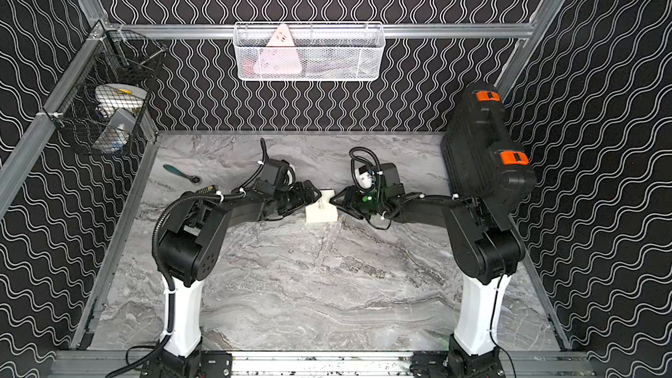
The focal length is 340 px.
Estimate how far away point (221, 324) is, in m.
0.831
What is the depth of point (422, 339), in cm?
81.3
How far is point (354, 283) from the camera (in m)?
0.890
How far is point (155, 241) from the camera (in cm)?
50.8
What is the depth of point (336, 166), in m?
1.137
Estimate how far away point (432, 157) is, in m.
1.164
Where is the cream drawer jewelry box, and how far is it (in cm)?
(323, 211), 99.4 cm
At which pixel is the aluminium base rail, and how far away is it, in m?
(75, 374), 0.772 m
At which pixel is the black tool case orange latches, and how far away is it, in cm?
(486, 168), 83.9 cm
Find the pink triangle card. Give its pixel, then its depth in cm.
(281, 57), 87.8 cm
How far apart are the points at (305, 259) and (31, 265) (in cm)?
61.7
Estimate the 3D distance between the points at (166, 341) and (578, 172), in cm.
96.4
